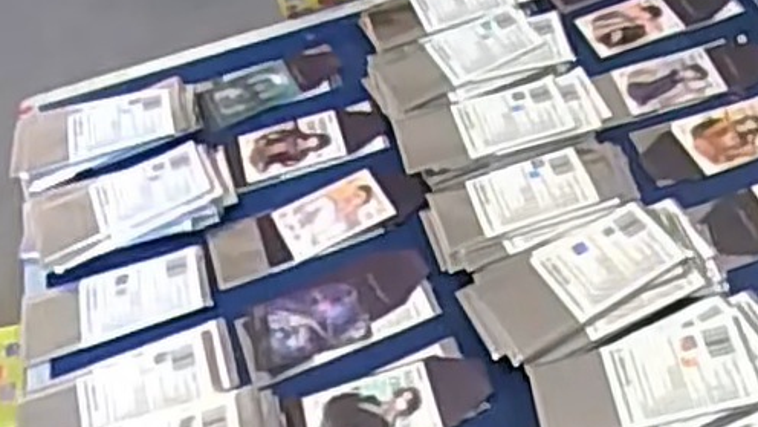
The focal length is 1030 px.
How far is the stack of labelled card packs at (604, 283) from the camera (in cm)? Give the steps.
Endpoints: (475, 332), (700, 235)
True size ~ 19.2 cm
Size in pixels = sqrt((700 - 475)**2 + (332 - 235)**2) = 245 px
Distance from the camera = focal length * true size / size in pixels = 1030 * 19.2 / 245 = 80.7 cm
